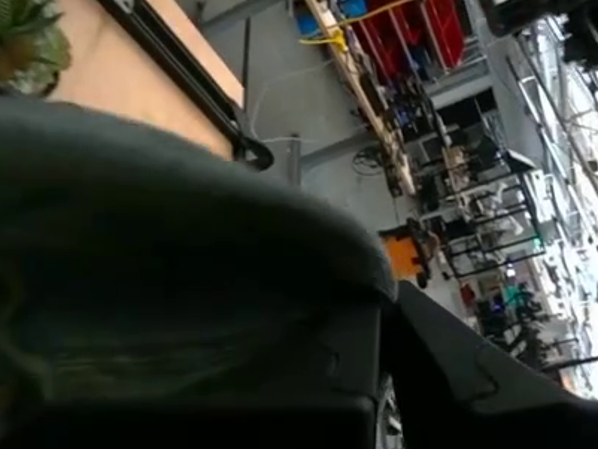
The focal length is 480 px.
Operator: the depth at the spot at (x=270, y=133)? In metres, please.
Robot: around 3.39 m
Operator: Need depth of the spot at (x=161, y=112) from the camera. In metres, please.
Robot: around 0.73 m
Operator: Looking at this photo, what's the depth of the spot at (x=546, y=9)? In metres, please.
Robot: around 0.35 m
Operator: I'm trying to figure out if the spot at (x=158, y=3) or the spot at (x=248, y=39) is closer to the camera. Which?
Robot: the spot at (x=158, y=3)
